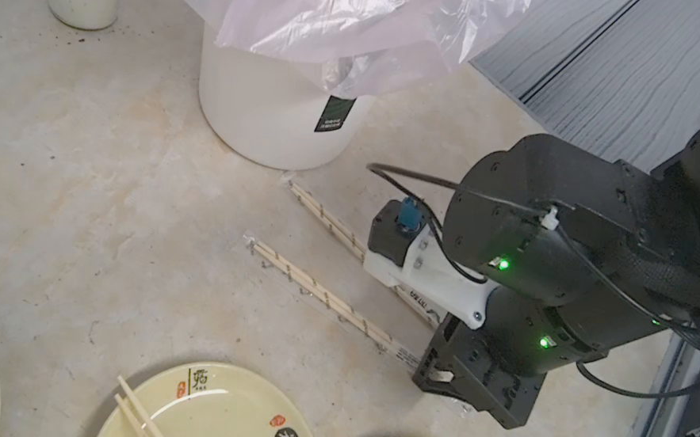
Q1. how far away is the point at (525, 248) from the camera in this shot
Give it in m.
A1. 0.251 meters.

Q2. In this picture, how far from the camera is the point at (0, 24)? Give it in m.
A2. 0.445 meters.

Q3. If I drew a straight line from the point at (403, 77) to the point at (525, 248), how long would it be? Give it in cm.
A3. 13.5 centimeters.

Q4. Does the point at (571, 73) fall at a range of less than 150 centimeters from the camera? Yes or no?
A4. Yes.

